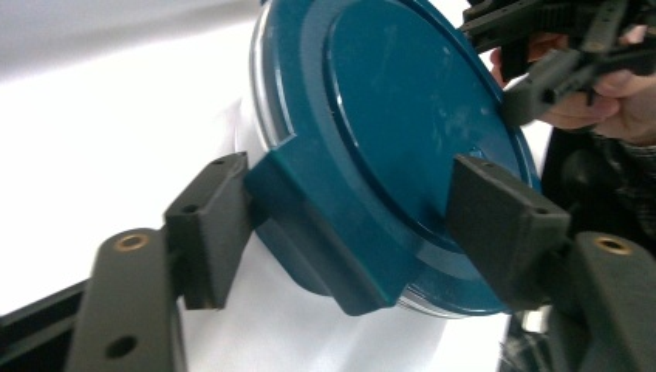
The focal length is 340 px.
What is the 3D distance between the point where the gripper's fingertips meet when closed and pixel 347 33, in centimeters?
5.4

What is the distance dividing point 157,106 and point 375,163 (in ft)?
0.341

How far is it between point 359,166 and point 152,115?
0.324 ft

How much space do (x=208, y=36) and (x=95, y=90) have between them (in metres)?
0.067

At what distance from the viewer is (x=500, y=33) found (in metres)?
0.209

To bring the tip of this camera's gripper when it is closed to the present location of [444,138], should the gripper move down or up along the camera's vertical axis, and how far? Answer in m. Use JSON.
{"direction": "up", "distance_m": 0.020}

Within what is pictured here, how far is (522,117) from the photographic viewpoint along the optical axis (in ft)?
0.533

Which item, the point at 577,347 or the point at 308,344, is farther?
the point at 308,344

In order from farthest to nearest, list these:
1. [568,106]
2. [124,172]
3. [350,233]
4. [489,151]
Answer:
[568,106] → [489,151] → [124,172] → [350,233]

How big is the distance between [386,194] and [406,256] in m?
0.018

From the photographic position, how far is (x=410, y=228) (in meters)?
0.098

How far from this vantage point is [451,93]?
0.486ft

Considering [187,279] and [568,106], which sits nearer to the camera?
[187,279]

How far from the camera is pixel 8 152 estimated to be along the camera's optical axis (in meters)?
0.109

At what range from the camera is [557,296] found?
7.0 centimetres

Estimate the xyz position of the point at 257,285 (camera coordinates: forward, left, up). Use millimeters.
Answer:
(135, 29, -40)

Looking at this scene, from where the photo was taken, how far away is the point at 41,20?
13.3 centimetres

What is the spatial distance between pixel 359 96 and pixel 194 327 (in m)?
0.097

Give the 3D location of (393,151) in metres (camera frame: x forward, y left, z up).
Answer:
(0.103, -0.020, 0.011)

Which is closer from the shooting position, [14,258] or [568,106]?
[14,258]

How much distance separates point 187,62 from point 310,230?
12.3 cm

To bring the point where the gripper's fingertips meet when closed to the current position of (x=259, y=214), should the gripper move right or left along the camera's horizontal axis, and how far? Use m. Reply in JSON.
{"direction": "left", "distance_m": 0.031}

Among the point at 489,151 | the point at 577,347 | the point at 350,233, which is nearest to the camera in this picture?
the point at 577,347

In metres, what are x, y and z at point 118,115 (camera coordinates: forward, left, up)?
(0.134, 0.084, 0.028)

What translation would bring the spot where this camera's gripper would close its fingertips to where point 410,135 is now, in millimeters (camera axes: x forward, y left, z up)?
(2, -18, 19)

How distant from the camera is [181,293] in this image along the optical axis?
75mm

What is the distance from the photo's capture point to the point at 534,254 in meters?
0.074
